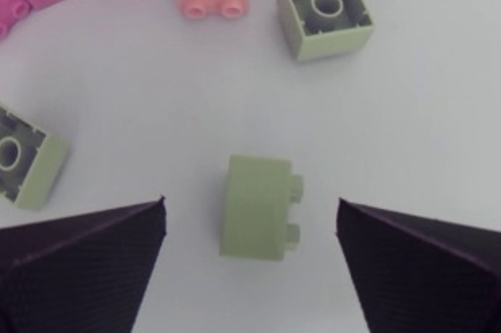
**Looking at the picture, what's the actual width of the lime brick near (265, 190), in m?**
0.021 meters

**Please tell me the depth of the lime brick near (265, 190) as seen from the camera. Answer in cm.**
11.1 centimeters

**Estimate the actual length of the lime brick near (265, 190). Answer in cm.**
3.1 centimeters

